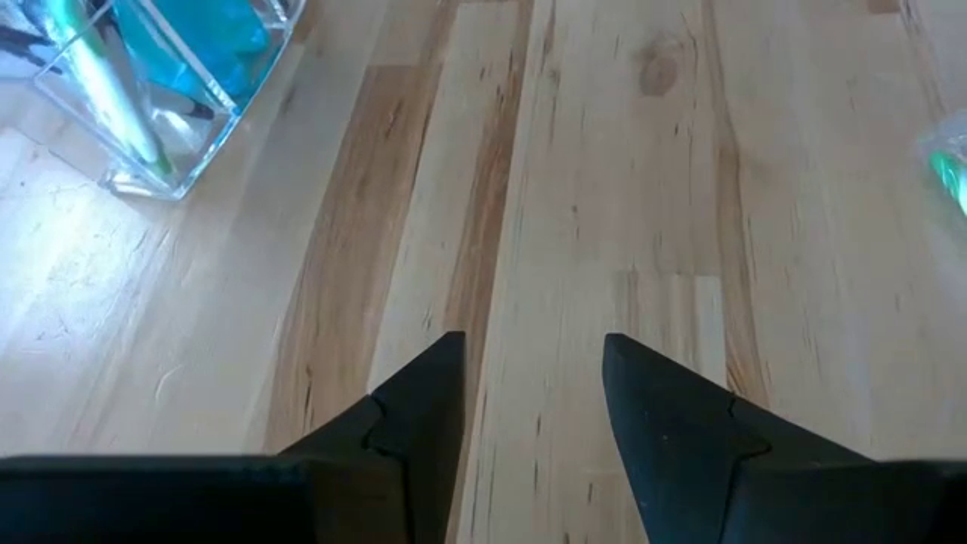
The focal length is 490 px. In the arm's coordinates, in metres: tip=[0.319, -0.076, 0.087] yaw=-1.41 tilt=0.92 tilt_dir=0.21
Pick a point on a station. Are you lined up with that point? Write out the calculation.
Station: at (159, 91)
Spot straight below the gripper: (533, 444)
Offset right in the image ≈ -0.181 m
Offset up in the image ≈ 0.171 m
Image right, in the arm's axes = (cos(yaw), sin(yaw)) = (cos(-1.41), sin(-1.41)) = (0.160, -0.987)
Image up, in the arm's axes = (-sin(yaw), cos(yaw)) = (0.987, 0.160)
Move = offset right * image right + offset up * image up = -0.181 * (0.160, -0.987) + 0.171 * (0.987, 0.160) = (0.140, 0.206) m
Target = tip + move = (0.319, -0.076) + (0.140, 0.206) = (0.459, 0.130) m
Length of the move = sqrt(0.140^2 + 0.206^2) = 0.249 m
Lined up (within 0.02 m)? 0.249 >= 0.02, so no
